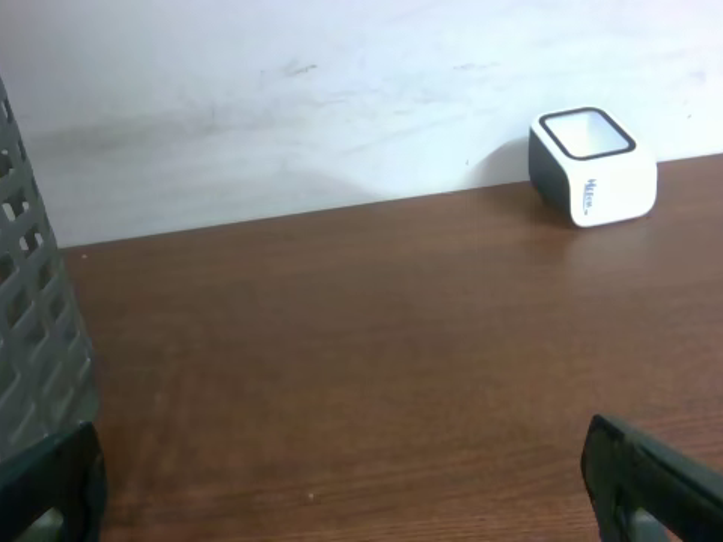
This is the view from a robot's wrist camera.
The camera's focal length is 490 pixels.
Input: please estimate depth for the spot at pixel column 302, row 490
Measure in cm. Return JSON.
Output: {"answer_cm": 28.3}
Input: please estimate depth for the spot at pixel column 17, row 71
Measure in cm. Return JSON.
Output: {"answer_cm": 54.4}
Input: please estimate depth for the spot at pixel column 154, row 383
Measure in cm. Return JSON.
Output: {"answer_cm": 38.2}
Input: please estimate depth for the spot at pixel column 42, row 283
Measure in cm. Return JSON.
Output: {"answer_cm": 29.4}
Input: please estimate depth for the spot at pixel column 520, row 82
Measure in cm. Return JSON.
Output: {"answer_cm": 56.8}
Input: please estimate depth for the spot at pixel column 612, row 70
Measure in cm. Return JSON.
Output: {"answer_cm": 56.3}
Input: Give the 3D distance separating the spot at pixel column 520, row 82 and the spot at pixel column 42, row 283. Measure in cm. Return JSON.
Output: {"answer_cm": 52.0}
